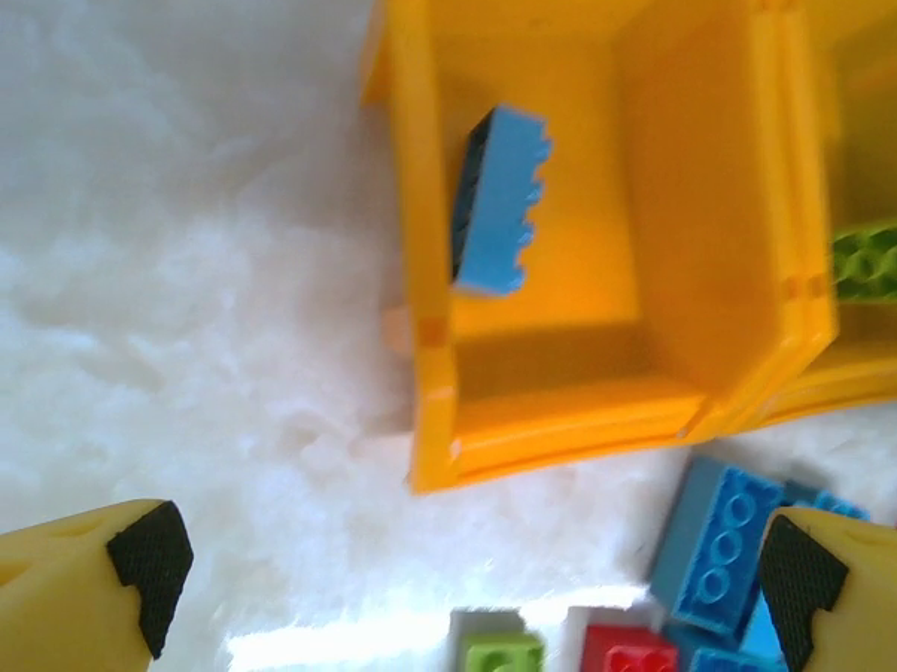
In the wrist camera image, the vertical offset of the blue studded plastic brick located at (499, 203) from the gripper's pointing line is 0.8 in up.
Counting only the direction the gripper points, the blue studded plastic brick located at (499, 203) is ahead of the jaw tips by 5.0 in.
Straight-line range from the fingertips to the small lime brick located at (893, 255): 8.9 in.
